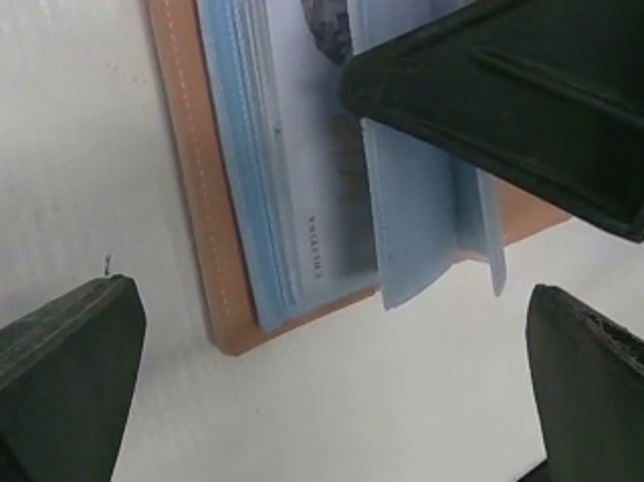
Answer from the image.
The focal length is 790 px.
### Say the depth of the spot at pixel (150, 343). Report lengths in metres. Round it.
Around 0.21 m.

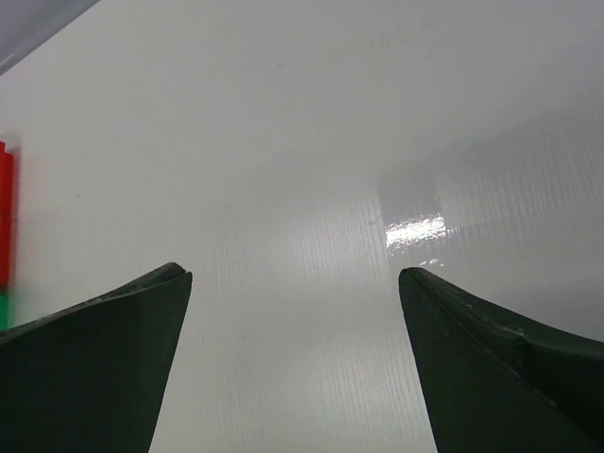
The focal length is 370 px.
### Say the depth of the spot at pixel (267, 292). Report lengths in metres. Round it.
Around 0.37 m.

